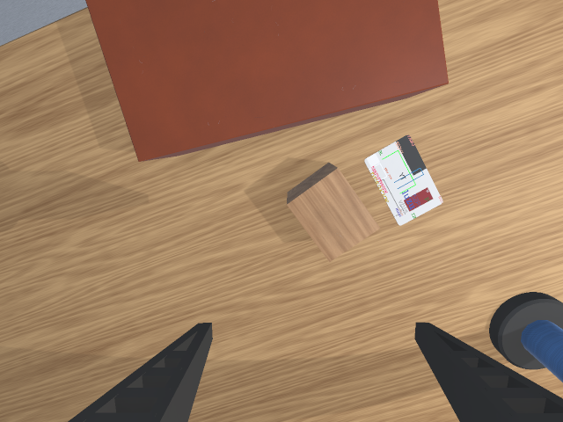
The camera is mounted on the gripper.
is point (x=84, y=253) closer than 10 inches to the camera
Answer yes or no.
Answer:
no
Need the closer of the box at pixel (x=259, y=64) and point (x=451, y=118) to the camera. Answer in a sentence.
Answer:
That would be the box at pixel (x=259, y=64).
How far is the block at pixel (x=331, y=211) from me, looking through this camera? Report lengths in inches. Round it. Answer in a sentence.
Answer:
It's 12 inches away.
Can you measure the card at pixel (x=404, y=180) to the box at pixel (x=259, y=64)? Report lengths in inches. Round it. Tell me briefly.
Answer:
approx 8 inches
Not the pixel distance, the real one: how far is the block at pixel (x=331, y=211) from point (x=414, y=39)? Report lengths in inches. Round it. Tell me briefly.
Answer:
Somewhere around 6 inches.
